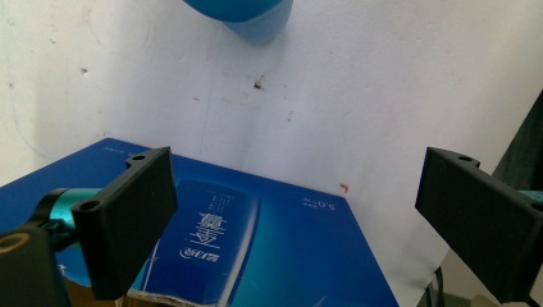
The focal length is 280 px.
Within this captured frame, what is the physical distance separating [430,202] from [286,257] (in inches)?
4.02

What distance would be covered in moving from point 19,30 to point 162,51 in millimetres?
119

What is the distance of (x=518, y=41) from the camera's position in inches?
9.55

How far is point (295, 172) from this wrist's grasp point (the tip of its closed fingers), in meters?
0.17

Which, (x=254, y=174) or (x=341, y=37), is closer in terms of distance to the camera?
(x=341, y=37)

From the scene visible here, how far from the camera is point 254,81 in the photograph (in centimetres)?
25.1

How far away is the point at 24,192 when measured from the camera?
164mm

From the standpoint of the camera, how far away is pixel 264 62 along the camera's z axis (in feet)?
0.81

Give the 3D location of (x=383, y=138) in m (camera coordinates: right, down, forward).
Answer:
(0.109, -0.015, 0.272)

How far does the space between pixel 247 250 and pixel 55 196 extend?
11.8 centimetres

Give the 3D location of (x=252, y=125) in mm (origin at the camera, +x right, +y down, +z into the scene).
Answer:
(-18, -26, 266)

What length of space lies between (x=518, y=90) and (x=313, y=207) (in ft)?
0.72

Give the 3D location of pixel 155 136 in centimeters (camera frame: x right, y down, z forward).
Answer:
(-11.2, -1.7, 26.7)

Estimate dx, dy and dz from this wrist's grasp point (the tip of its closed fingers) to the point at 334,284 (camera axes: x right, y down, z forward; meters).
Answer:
(0.028, 0.071, 0.052)

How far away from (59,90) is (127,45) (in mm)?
78

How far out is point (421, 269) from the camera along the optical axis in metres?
0.33

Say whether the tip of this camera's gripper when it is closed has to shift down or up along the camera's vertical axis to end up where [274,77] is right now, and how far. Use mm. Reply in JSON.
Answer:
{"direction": "up", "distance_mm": 76}

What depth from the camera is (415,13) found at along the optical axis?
0.767 ft

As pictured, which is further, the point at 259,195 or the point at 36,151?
the point at 36,151

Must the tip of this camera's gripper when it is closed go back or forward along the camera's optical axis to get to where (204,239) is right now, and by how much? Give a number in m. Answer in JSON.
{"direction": "forward", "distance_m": 0.056}

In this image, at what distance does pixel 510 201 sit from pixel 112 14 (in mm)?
283

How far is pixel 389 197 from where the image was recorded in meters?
0.29

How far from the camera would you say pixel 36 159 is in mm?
272

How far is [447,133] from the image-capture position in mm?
271

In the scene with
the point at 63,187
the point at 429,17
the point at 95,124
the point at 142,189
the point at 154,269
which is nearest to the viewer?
the point at 142,189

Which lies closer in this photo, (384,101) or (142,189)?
(142,189)

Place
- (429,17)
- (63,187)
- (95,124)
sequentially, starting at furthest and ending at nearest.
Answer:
(95,124) → (429,17) → (63,187)
